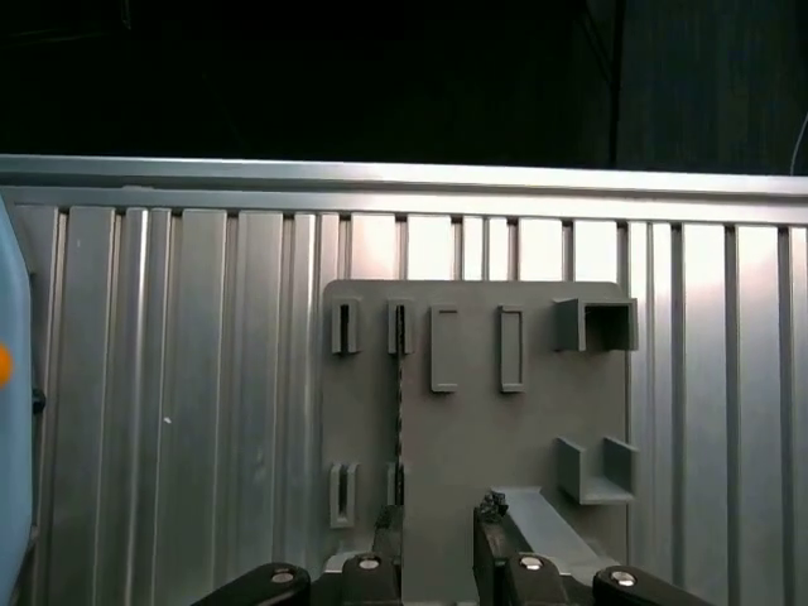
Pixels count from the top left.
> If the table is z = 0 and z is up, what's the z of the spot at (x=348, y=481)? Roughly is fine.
around 0.03 m
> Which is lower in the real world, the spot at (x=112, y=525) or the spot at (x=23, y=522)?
the spot at (x=112, y=525)
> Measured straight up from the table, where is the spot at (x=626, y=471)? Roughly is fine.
around 0.04 m
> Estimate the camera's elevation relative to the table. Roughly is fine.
around 0.35 m
